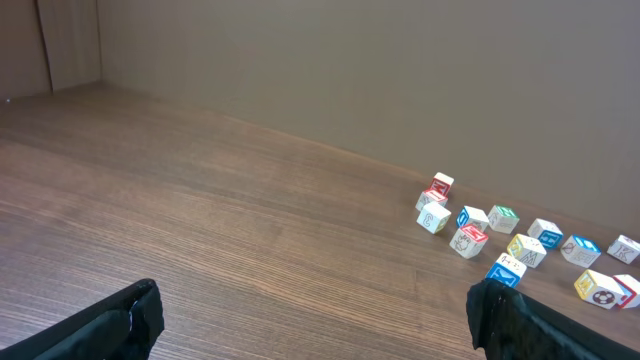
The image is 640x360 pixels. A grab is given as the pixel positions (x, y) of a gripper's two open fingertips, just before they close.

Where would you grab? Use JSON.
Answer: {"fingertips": [[446, 234], [486, 257]]}

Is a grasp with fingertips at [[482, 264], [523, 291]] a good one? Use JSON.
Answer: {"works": true}

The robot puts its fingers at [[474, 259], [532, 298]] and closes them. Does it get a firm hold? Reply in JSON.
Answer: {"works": true}

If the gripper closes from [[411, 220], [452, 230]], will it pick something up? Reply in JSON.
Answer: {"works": true}

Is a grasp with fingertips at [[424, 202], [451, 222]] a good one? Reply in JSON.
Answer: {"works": false, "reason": "misses"}

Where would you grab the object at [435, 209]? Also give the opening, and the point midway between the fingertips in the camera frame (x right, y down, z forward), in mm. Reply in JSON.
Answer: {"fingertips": [[417, 212], [447, 232]], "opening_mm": 51, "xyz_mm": [158, 60, 465]}

